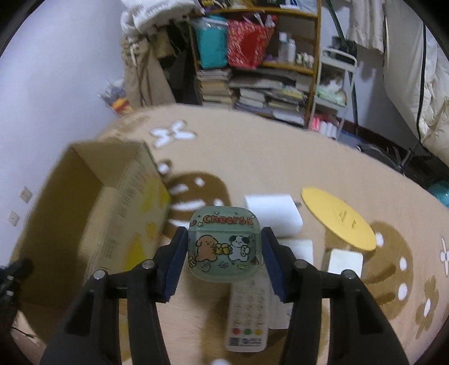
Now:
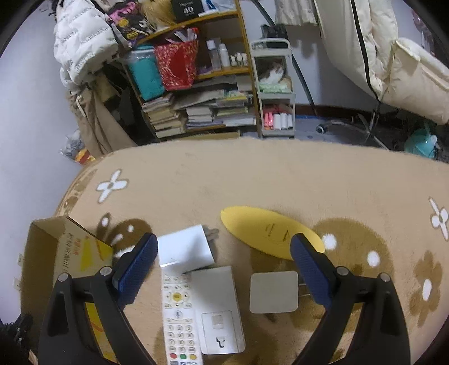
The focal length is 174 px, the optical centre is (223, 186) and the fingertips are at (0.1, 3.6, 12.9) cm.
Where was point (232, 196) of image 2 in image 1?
[310, 178]
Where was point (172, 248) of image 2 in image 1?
[261, 210]
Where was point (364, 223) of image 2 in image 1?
[401, 234]
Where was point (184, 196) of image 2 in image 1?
[264, 165]
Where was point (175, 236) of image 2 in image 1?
[264, 199]
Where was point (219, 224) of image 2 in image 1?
[300, 199]
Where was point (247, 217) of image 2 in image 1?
[324, 200]
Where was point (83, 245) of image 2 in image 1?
[149, 183]
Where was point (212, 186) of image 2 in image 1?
[290, 163]
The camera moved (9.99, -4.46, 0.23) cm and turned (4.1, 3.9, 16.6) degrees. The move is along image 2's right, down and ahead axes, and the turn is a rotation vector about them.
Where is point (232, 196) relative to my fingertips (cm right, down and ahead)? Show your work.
In image 1: (310, 178)
Lens distortion: too large to triangulate
Depth by eye ≈ 25.4 cm
Right of the camera = (x - centre x) × depth / focal length = (232 - 223) × 25.4 / 174 = 1.3 cm
Down from the camera = (y - centre y) × depth / focal length = (196 - 186) × 25.4 / 174 = 1.5 cm
From the fingertips = (right, down, depth) - fingertips = (1.3, 1.5, 25.4) - (0.1, 3.6, 12.9) = (1.2, -2.1, 12.5) cm
Between the fingers? no
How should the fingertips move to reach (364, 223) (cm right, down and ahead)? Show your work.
In image 1: (401, 234)
Lens distortion: too large to triangulate
Depth by eye ≈ 17.4 cm
Right of the camera ≈ 19.3 cm
Down from the camera ≈ 5.0 cm
From the fingertips = (right, down, depth) - fingertips = (19.3, 5.0, 17.4) - (0.1, 3.6, 12.9) = (19.2, 1.4, 4.5) cm
Between the fingers? no
